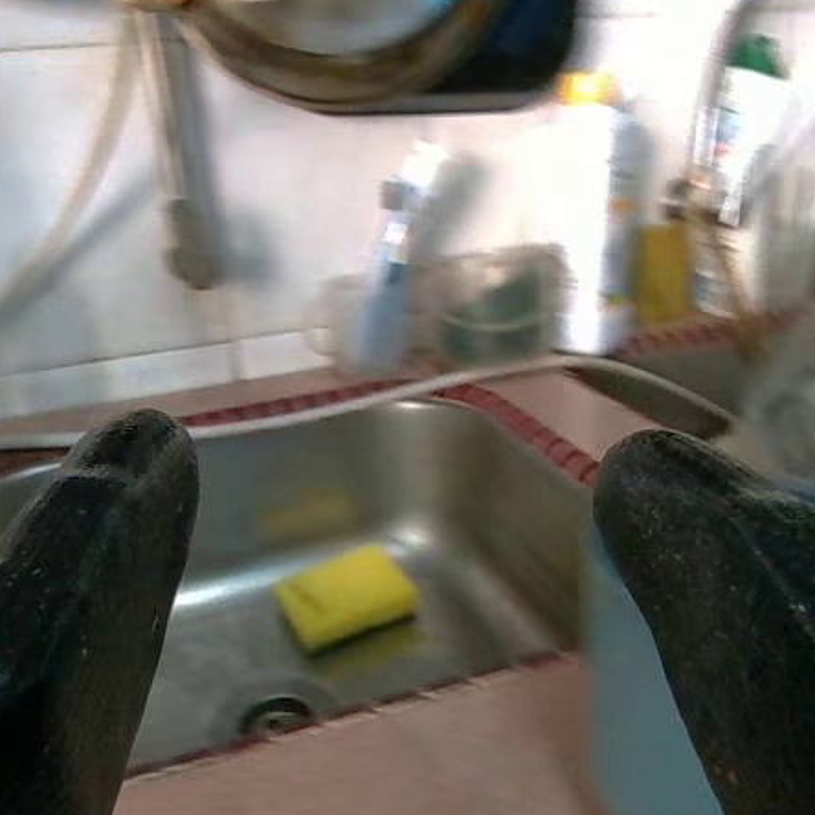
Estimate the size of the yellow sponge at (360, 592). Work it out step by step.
Real size ~ 9.9 cm
Edges: (285, 623), (406, 574)
Size in pixels = sqrt((406 - 285)**2 + (623 - 574)**2) = 131 px
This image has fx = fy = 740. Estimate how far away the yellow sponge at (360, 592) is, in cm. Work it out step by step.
Depth = focal length * real size / size in pixels = 740 * 9.9 / 131 = 55.9 cm
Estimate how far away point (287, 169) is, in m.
0.596
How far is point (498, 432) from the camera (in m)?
0.531
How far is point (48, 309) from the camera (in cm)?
57.6
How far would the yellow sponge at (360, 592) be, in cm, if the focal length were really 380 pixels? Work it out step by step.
Depth = focal length * real size / size in pixels = 380 * 9.9 / 131 = 28.7 cm
